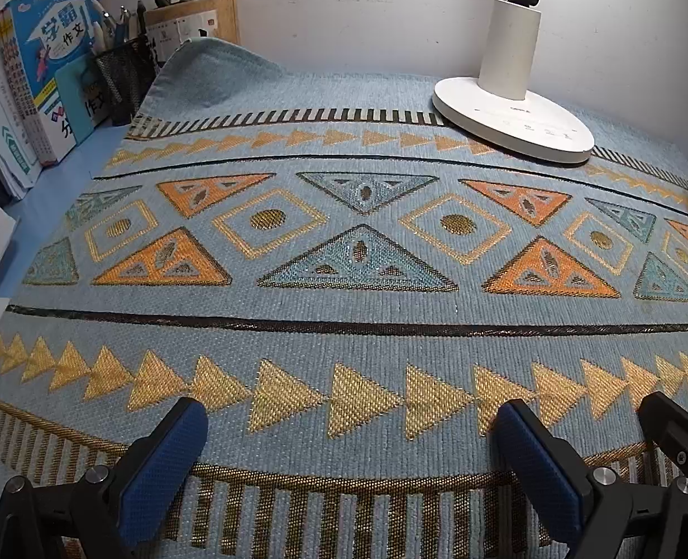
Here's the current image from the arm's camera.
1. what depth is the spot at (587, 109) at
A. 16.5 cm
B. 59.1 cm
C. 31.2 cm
C
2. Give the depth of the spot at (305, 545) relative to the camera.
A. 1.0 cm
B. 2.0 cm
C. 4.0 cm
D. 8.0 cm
D
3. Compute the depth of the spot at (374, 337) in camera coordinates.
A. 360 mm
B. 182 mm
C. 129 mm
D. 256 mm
C
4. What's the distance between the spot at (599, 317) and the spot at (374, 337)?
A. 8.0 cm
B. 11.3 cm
B
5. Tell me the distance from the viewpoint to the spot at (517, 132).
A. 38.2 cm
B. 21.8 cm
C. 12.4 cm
B
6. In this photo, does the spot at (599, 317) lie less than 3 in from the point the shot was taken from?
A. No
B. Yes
A
